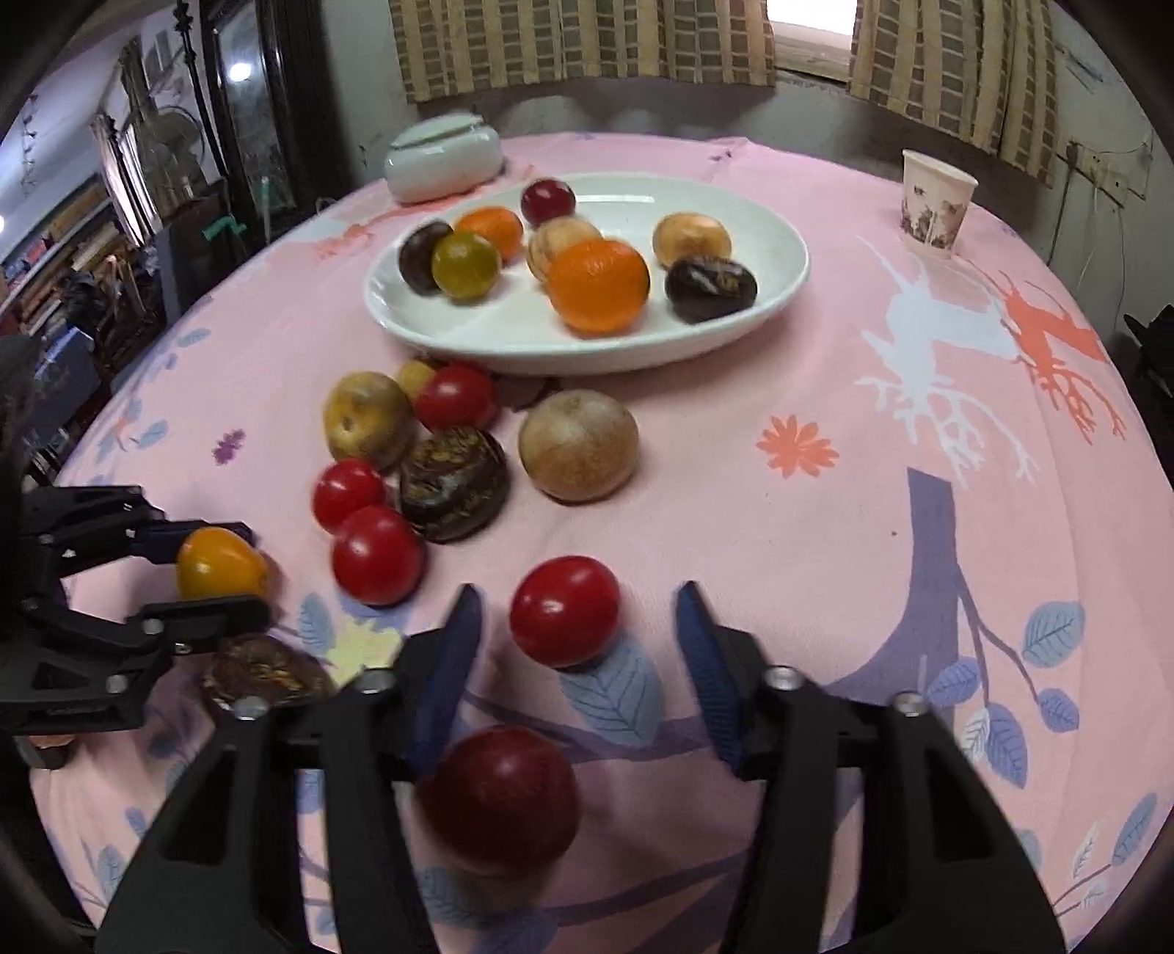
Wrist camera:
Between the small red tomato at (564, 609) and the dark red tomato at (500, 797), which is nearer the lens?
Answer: dark red tomato
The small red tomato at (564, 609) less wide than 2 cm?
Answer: no
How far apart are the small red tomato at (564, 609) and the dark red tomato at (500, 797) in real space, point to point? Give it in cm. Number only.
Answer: 5.0
